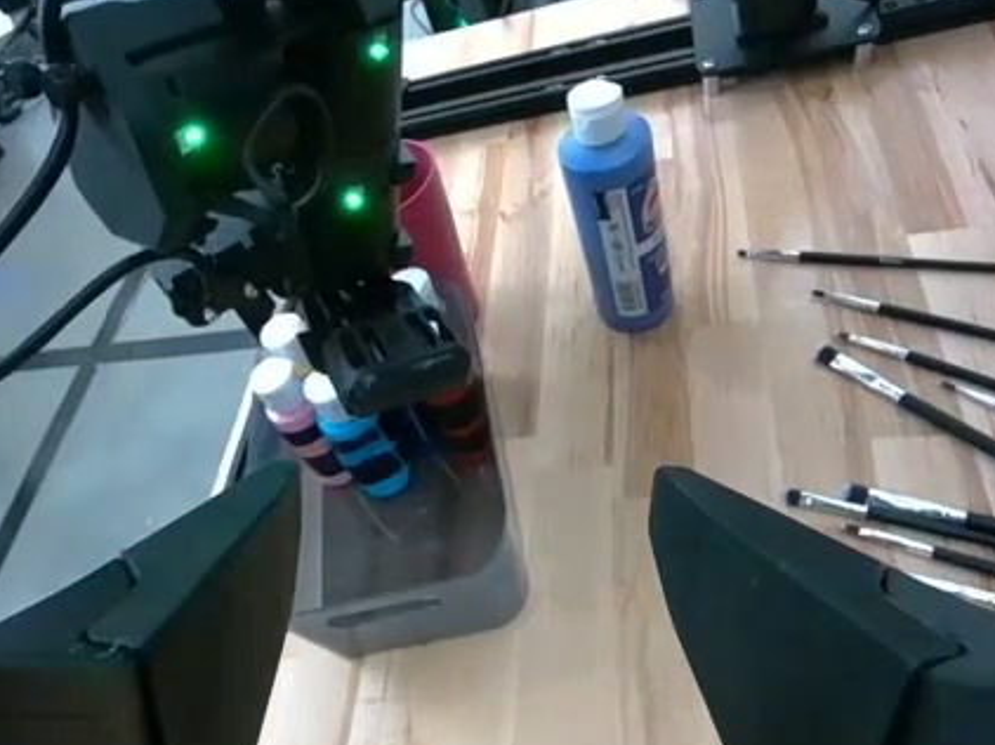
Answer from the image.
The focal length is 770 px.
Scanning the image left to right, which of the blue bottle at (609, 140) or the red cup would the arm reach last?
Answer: The blue bottle.
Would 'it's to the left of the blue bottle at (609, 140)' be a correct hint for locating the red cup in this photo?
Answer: Yes.
